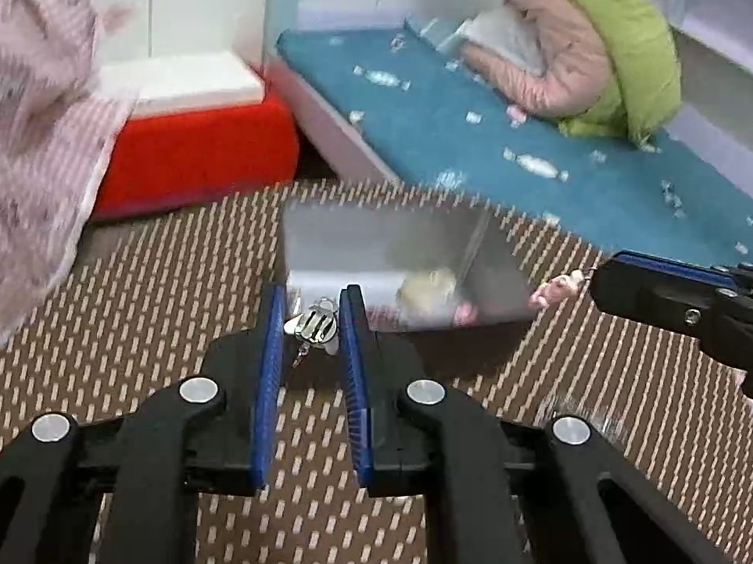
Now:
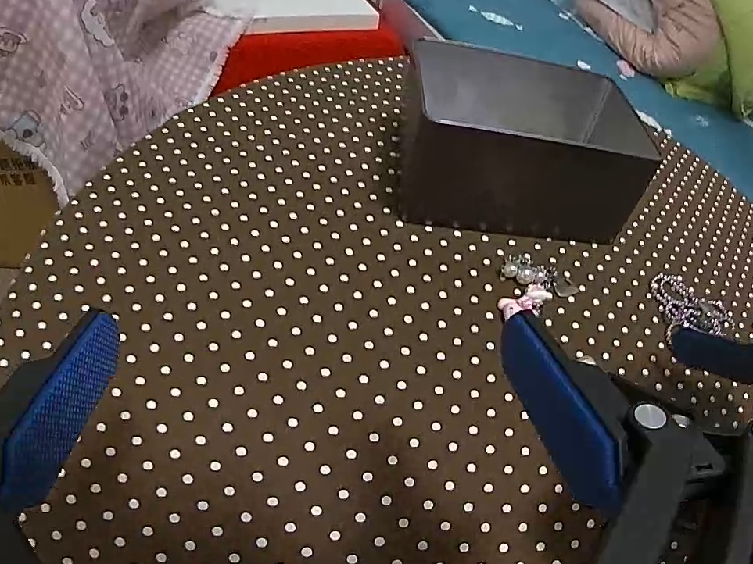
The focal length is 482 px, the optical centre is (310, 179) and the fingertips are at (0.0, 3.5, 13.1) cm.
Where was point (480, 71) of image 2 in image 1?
[348, 231]
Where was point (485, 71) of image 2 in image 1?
[353, 230]
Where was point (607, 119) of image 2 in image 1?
[486, 248]
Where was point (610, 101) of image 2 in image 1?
[488, 231]
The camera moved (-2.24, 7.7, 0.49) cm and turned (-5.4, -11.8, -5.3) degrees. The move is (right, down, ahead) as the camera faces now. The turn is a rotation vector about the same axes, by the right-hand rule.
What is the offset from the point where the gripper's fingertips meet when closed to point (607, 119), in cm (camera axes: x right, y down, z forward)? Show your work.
In image 1: (486, 248)
Lens distortion: too large to triangulate
Estimated depth ≈ 27.6 cm
Right of the camera ≈ 19.8 cm
Down from the camera ≈ -4.0 cm
Offset = (right, down, depth) - fingertips = (19.8, -4.0, 27.6) - (0.0, 3.5, 13.1) = (19.8, -7.5, 14.5) cm
Between the fingers? no
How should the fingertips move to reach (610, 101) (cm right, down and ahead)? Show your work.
In image 1: (488, 231)
Lens distortion: too large to triangulate
Estimated depth ≈ 27.3 cm
Right of the camera ≈ 20.0 cm
Down from the camera ≈ -5.2 cm
Offset = (right, down, depth) - fingertips = (20.0, -5.2, 27.3) - (0.0, 3.5, 13.1) = (20.0, -8.7, 14.2) cm
Between the fingers? no
